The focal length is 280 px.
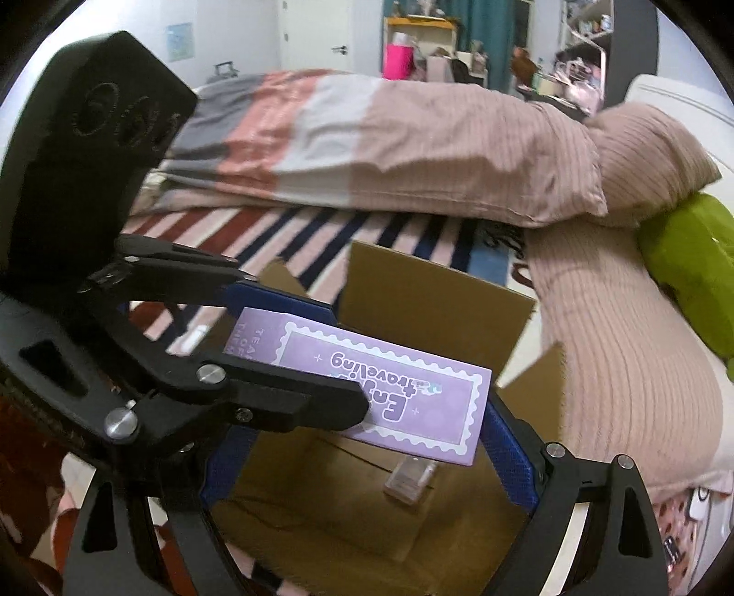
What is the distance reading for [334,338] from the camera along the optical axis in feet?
0.329

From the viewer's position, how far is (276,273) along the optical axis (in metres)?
0.185

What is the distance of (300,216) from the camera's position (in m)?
0.532

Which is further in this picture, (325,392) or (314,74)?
(314,74)

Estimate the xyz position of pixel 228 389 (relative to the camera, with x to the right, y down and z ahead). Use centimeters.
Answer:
(-3.4, 1.8, 6.1)

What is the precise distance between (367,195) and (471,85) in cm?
33.6

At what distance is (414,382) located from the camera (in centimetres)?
9.4

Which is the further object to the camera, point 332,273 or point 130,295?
point 332,273

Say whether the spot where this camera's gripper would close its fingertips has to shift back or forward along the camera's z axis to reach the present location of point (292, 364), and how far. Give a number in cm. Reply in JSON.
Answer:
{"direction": "back", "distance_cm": 3.2}

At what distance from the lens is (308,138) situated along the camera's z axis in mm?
467

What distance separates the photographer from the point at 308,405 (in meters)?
0.075

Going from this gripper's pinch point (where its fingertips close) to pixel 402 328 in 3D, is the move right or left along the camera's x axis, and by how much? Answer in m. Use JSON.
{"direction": "right", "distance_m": 0.025}

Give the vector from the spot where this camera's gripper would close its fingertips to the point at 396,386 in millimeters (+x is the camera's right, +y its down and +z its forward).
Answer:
(9, -12, -36)

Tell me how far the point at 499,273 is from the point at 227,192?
574 mm

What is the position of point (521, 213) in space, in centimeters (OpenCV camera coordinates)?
(24.8, -15.9, 38.1)

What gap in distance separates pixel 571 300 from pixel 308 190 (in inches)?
18.99

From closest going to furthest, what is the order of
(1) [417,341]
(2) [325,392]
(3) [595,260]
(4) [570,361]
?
1. (2) [325,392]
2. (1) [417,341]
3. (4) [570,361]
4. (3) [595,260]

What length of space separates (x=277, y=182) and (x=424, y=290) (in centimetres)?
45.9

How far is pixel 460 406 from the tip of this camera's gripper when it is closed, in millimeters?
51

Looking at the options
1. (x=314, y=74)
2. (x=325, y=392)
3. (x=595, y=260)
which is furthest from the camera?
(x=314, y=74)

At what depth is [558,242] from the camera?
38.6cm

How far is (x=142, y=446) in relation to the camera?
0.121 ft

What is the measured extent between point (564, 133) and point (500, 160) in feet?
0.412

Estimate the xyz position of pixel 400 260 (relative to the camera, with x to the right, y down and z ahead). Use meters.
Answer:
(0.022, -0.034, 0.179)

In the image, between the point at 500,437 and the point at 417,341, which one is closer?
the point at 500,437

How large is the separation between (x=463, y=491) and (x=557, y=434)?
0.099 meters

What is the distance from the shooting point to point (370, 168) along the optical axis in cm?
43.3
